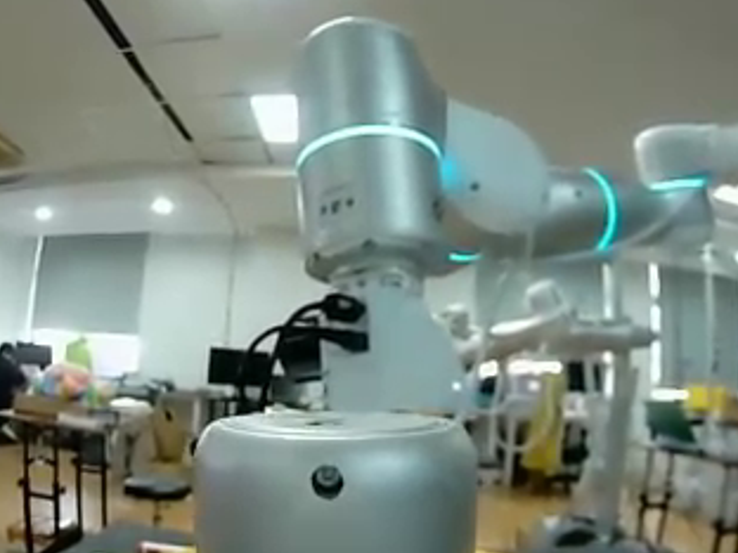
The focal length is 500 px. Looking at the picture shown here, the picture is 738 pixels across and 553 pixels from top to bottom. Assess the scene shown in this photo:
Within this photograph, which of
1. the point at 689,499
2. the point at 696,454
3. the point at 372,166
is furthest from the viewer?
the point at 689,499

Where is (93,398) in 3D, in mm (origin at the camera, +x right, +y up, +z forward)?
(-1158, -485, 1835)

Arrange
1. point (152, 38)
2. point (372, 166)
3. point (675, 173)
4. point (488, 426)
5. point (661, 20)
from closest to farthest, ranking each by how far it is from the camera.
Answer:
1. point (372, 166)
2. point (675, 173)
3. point (661, 20)
4. point (152, 38)
5. point (488, 426)

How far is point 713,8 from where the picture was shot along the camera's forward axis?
1.70 metres

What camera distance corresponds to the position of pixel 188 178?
12.754ft

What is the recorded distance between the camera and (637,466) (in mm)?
3059

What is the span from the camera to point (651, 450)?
2.06m

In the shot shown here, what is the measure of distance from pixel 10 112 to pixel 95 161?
40.60 inches

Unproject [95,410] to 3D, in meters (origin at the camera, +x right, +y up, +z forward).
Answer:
(-1.119, -0.521, 1.781)

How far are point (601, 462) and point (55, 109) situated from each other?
3769 mm

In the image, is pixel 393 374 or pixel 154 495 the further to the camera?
pixel 154 495

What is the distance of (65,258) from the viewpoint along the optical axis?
4948mm

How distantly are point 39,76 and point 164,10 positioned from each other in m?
1.03

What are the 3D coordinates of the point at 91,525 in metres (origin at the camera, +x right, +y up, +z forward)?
(-1.521, -1.322, 2.179)

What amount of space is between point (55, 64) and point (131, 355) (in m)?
3.35

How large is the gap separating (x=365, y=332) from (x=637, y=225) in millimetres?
419

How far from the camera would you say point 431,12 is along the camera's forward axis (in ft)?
7.11

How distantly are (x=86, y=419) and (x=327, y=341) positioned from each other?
179.7cm

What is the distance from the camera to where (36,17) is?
6.185 feet

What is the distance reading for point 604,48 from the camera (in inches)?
87.77

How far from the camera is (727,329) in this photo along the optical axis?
419.0cm

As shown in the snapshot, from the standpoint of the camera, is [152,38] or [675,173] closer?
[675,173]

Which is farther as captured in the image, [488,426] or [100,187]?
[488,426]
